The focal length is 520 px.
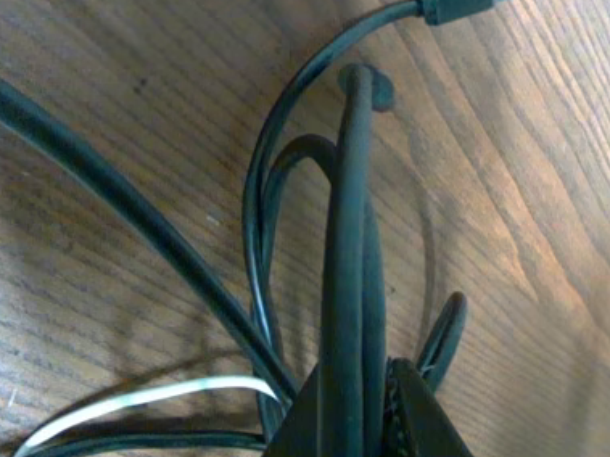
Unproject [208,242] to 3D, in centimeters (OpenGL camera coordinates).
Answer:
(-2.5, -0.3, -14.4)

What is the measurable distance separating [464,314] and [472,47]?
0.103 meters

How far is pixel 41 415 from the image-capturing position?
132 millimetres

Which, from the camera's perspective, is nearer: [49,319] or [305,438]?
[305,438]

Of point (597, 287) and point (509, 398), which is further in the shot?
point (597, 287)

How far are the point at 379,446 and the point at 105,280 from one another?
0.274ft

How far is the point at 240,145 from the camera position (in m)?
0.143

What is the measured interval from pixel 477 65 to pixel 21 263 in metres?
0.156

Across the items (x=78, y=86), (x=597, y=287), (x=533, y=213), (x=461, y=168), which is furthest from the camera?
(x=597, y=287)

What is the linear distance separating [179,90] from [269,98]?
2.5cm

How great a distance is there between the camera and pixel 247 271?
0.149 meters

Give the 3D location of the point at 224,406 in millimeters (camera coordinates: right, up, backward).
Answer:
(-23, -52, -158)

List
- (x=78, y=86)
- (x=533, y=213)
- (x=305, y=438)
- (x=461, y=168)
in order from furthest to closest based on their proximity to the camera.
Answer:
(x=533, y=213)
(x=461, y=168)
(x=78, y=86)
(x=305, y=438)

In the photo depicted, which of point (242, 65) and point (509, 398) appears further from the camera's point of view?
point (509, 398)

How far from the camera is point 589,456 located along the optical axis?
12.01 inches

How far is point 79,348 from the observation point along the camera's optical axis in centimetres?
13.3

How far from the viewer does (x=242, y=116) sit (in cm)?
14.2

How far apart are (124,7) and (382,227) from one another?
0.329 ft

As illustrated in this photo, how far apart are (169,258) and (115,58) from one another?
4.8 centimetres

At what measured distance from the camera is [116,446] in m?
0.142

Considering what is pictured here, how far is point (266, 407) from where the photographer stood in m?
0.162

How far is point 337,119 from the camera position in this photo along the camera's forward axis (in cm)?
15.8

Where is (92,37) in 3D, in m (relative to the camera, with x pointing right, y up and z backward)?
(-0.047, 0.042, -0.119)
